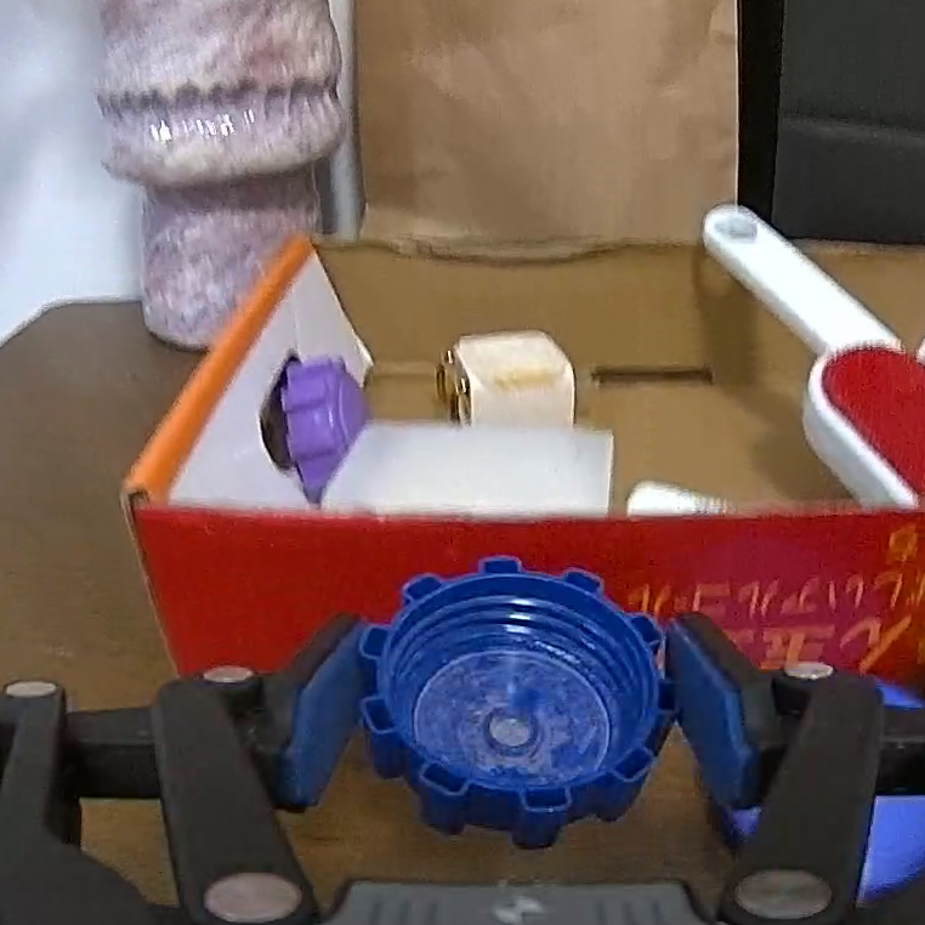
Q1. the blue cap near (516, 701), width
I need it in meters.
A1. approximately 0.047 m

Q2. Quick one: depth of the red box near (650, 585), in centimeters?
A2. approximately 20.9 cm

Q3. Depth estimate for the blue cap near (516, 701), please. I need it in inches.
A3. approximately 5.7 in

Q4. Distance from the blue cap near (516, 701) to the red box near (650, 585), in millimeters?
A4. approximately 72 mm

